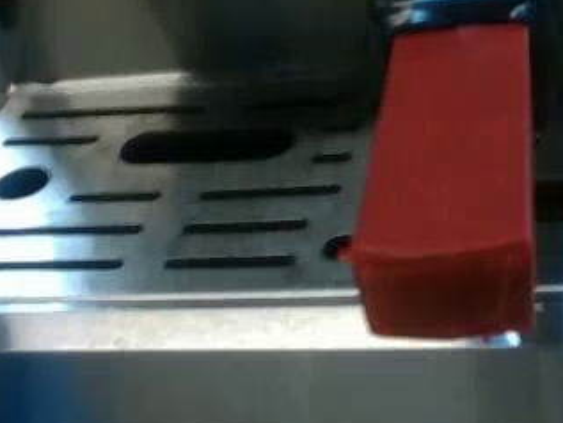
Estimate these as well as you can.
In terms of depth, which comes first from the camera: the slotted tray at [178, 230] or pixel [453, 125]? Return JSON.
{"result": "pixel [453, 125]"}
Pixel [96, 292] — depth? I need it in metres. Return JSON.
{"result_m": 0.292}
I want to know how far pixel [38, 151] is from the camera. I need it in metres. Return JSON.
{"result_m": 0.360}
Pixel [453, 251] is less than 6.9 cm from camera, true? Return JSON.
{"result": false}
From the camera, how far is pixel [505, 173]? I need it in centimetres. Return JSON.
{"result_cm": 12.9}
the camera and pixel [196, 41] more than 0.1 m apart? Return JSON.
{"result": true}
